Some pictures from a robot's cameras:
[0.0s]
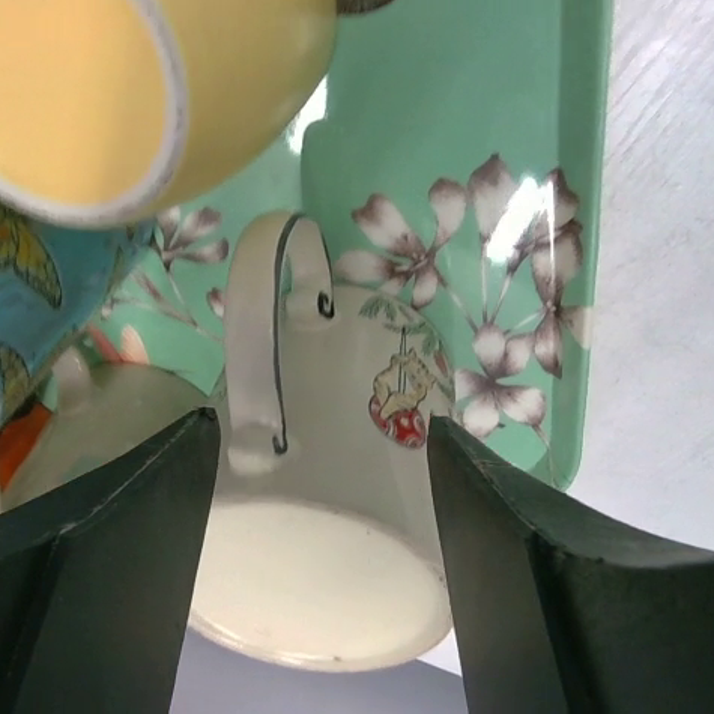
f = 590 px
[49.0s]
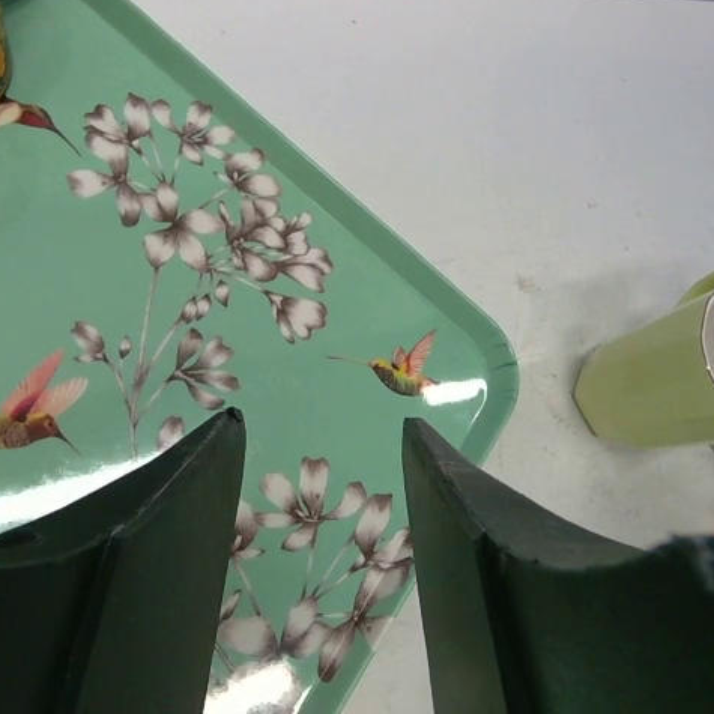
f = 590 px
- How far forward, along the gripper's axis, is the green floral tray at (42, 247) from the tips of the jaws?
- 0.15 meters
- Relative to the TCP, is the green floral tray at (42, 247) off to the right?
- no
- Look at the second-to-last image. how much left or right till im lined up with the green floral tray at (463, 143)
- 0.05 meters right
